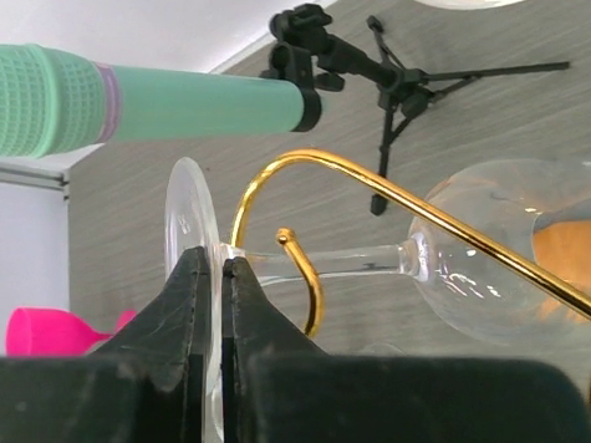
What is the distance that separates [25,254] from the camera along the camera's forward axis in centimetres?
94.2

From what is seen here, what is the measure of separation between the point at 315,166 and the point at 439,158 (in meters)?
0.14

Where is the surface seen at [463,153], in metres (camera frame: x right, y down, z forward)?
(0.139, -0.057, 0.471)

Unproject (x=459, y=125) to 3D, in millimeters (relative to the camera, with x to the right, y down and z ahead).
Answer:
(137, -82, 474)

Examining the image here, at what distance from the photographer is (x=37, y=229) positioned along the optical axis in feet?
3.19

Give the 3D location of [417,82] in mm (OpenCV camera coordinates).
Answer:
(94, -109, 432)

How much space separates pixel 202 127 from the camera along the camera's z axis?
0.27 meters

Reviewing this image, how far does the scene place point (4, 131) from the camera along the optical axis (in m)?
0.18

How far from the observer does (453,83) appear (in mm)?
471

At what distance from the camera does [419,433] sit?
0.108ft

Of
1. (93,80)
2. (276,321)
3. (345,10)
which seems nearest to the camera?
(276,321)

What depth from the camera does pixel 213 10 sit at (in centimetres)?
59.9

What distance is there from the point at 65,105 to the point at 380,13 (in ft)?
1.36

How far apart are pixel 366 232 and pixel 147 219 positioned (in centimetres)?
37.4

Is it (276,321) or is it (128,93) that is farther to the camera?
(128,93)

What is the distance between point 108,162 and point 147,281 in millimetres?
234

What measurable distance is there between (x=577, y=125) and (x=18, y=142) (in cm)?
38.4

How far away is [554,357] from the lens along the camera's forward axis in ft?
1.35

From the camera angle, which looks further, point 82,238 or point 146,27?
point 82,238

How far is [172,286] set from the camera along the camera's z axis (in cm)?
11.3

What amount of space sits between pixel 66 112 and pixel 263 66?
461mm

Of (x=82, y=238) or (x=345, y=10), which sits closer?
(x=345, y=10)

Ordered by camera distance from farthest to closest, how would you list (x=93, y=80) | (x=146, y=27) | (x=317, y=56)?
(x=146, y=27), (x=317, y=56), (x=93, y=80)
